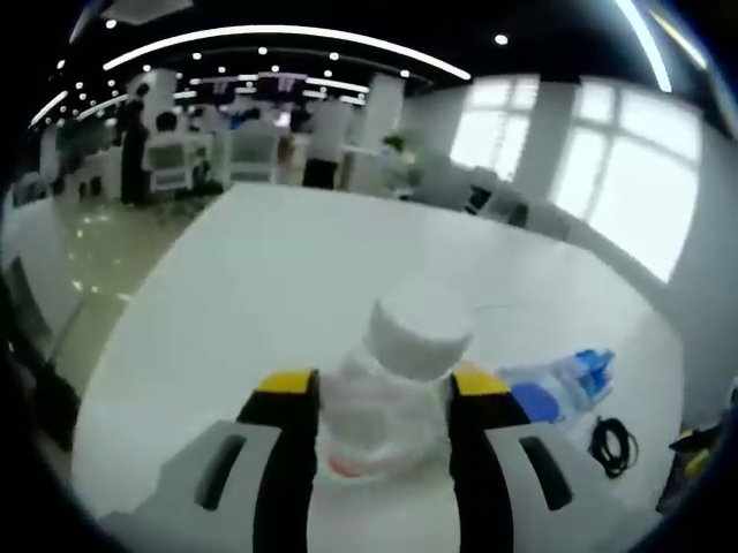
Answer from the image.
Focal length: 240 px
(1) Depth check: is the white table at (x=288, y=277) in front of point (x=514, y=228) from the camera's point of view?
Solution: yes
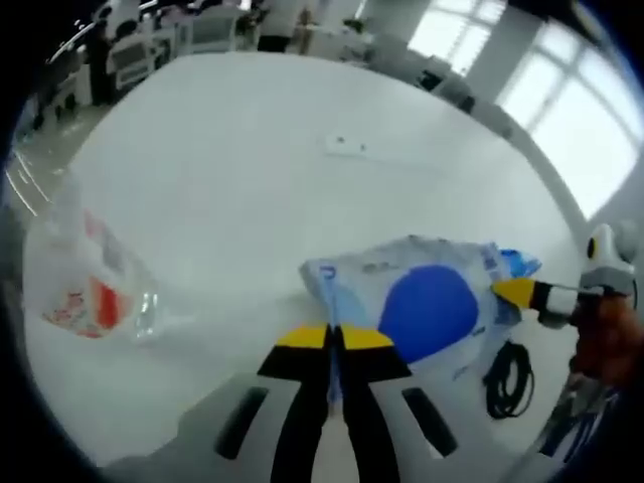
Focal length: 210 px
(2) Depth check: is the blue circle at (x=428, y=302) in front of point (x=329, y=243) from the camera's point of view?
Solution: yes
